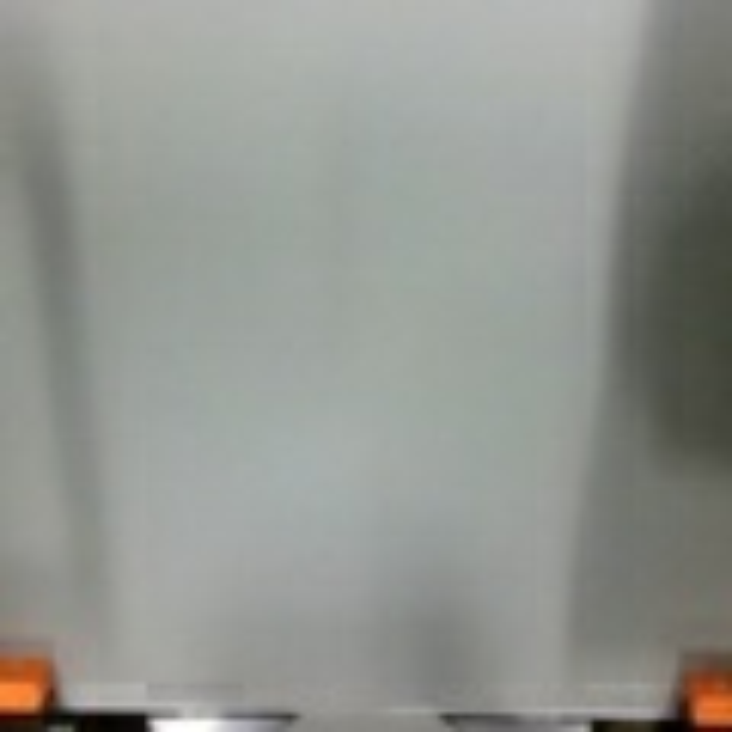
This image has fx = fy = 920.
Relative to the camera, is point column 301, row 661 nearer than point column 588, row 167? No.
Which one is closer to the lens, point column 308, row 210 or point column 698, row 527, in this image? Point column 308, row 210.
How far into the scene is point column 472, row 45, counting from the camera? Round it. 29 cm.
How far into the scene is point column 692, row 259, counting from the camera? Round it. 32 cm.
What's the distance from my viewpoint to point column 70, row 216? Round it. 32 cm.
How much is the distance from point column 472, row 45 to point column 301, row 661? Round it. 25 cm.
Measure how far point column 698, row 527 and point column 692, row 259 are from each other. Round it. 11 cm.
